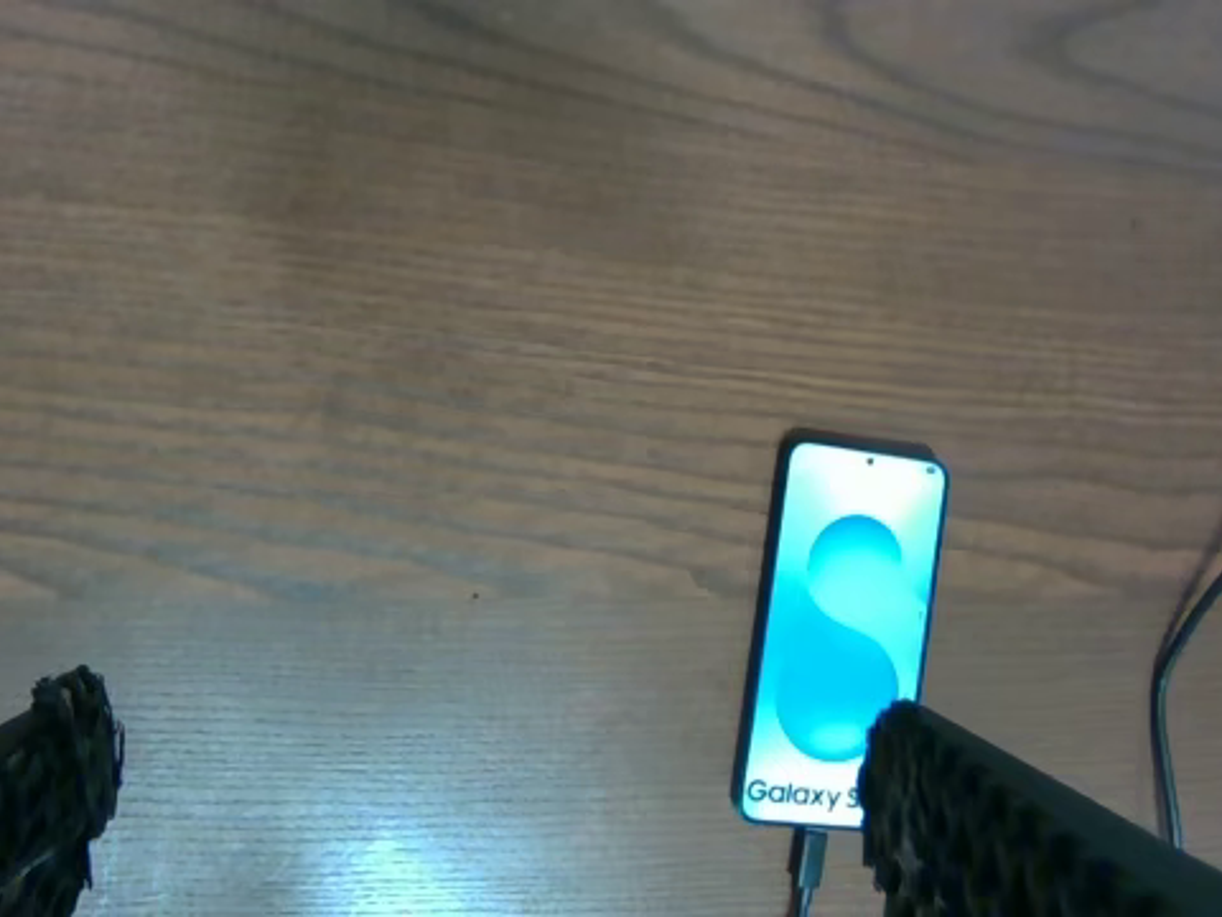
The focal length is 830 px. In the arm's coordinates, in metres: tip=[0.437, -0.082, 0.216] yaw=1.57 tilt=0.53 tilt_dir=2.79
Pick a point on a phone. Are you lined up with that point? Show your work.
Phone: at (859, 487)
Going straight down, the gripper lands at: (367, 567)
Offset right in the image ≈ 0.200 m
Offset up in the image ≈ 0.032 m
Image right, in the arm's axes = (cos(yaw), sin(yaw)) = (cos(1.57), sin(1.57)) = (0.001, 1.000)
Image up, in the arm's axes = (-sin(yaw), cos(yaw)) = (-1.000, 0.001)
Move = offset right × image right + offset up × image up = 0.200 × (0.001, 1.000) + 0.032 × (-1.000, 0.001) = (-0.032, 0.200) m
Target = tip + move = (0.437, -0.082) + (-0.032, 0.200) = (0.405, 0.118) m
Distance to move = √((-0.032)² + 0.200²) = 0.203 m
Lined up (within 0.02 m)? 0.203 ≥ 0.02, so no
